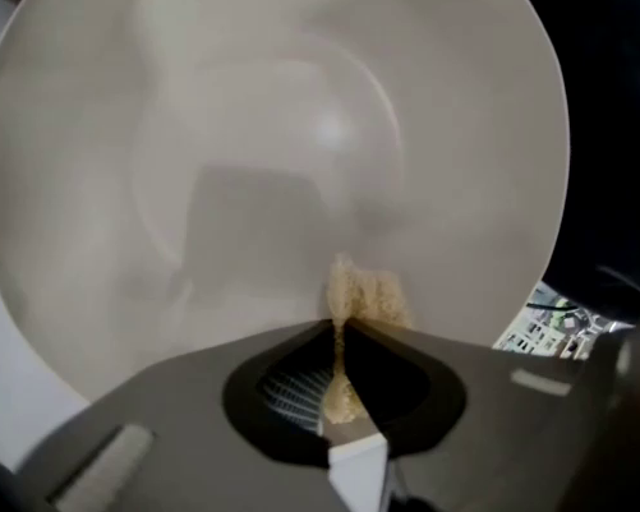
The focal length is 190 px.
### Straight-line distance, the surface at (392, 153) to the surface at (411, 183)? No need to be exact.
about 28 mm

### Where along the depth axis is the surface at (394, 286), counting from the camera? No need to be exact.
about 129 mm

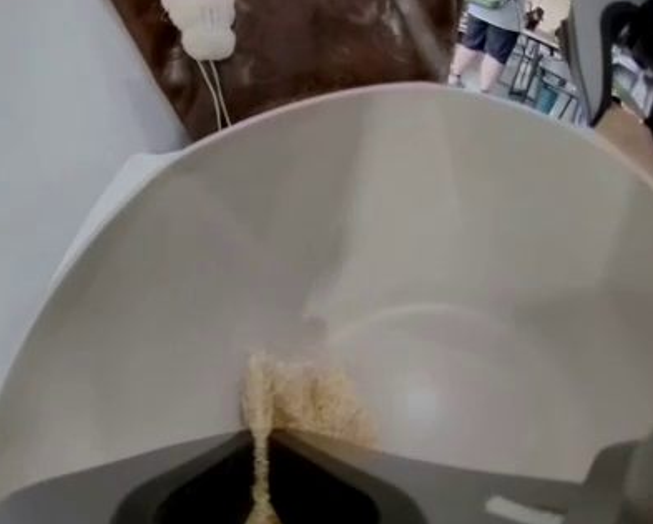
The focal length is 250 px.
### Straight-line distance, the surface at (90, 122) to the surface at (142, 162)? No need to be exact.
about 64 mm

### Where along the depth axis is the surface at (102, 158), counting from the camera? No need to be exact.
about 166 mm

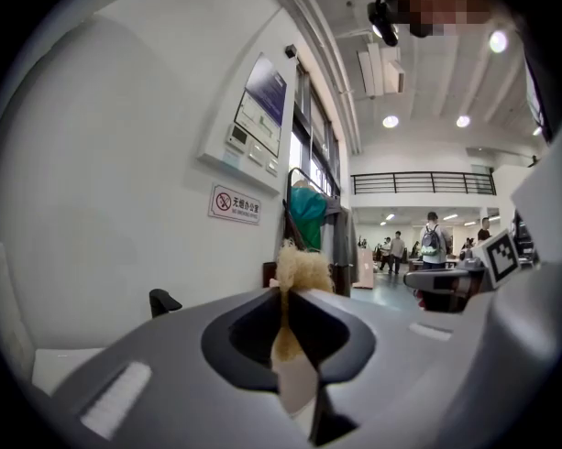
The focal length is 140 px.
### Straight-line distance, the surface at (371, 150) to the surface at (366, 199)? No need to be exact.
about 1869 mm

### Where along the depth axis is the surface at (238, 236), counting from the camera? No need to be exact.
about 535 mm

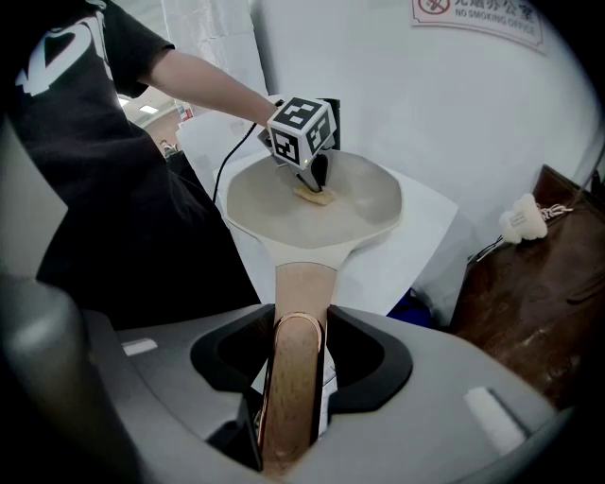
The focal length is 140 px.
### Straight-line distance, the surface at (370, 327) to the surface at (431, 216)? No need to be exact.
about 318 mm

### Where along the depth axis is the surface at (258, 146), counting from the camera? No need to be exact.
about 582 mm

